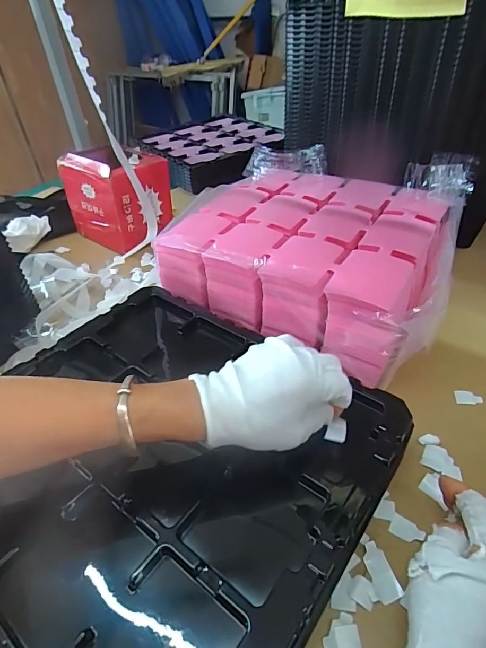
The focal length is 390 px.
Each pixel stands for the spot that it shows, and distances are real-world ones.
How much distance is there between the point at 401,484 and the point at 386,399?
77 mm

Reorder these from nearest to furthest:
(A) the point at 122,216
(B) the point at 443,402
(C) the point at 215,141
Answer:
(B) the point at 443,402
(A) the point at 122,216
(C) the point at 215,141

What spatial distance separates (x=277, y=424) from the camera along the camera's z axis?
290mm

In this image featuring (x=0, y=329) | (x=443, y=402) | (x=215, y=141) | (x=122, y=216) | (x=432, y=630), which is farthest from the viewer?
(x=215, y=141)

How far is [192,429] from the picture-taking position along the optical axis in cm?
28.4

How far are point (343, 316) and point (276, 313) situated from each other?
85mm

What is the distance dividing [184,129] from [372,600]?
1128 mm

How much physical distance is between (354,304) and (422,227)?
0.16 meters

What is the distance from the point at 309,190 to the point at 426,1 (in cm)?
35.6

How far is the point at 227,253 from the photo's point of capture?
1.515 ft

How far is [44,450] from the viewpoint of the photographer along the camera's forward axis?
0.883ft

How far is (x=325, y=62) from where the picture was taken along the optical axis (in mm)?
626

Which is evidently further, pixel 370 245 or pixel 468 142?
pixel 468 142

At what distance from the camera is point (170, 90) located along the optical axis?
7.981ft

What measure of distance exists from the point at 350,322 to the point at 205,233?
22.4cm

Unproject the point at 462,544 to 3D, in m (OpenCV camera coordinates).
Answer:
(0.148, 0.148, 0.264)

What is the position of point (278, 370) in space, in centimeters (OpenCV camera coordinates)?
(2.7, 3.6, 30.3)

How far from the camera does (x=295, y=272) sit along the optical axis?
0.41m

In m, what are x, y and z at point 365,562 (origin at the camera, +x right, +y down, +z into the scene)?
(0.096, 0.187, 0.308)

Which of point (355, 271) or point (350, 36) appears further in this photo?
point (350, 36)

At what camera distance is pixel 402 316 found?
369mm

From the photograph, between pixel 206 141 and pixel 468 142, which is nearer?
pixel 468 142

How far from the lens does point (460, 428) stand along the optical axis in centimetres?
39.6
